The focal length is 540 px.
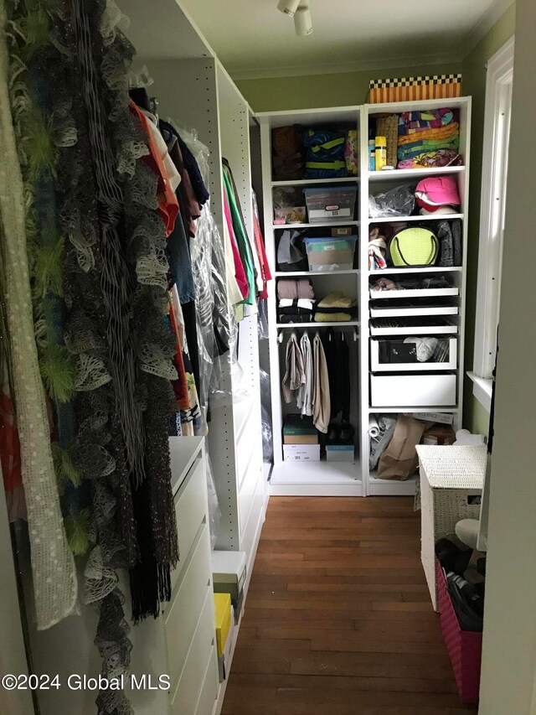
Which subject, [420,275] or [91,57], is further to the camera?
[420,275]

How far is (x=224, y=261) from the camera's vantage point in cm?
204

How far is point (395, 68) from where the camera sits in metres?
3.13

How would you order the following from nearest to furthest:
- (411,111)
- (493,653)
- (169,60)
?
1. (493,653)
2. (169,60)
3. (411,111)

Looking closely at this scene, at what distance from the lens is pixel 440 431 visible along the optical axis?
3.23 meters

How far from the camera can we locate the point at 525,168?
1101mm

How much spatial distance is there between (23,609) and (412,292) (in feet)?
8.14

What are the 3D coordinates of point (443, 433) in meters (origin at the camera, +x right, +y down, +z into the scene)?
(1.05, 0.45, 3.21)

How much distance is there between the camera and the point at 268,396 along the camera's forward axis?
344 cm

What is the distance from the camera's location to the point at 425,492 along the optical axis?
241 cm

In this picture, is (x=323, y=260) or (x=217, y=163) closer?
(x=217, y=163)

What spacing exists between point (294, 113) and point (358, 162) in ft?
1.45

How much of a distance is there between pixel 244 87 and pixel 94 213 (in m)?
2.72

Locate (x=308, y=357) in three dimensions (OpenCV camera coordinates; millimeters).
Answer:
(248, 0, 3287)

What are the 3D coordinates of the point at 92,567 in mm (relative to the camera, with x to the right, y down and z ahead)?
(-329, 394, 1009)

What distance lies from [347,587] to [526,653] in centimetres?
136

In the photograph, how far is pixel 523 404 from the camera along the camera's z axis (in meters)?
1.14

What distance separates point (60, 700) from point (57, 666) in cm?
9

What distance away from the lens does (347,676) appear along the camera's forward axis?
195cm

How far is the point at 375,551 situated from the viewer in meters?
2.70

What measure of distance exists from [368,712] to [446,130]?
107 inches

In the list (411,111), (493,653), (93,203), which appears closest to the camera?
(93,203)

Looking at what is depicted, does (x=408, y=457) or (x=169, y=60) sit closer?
(x=169, y=60)
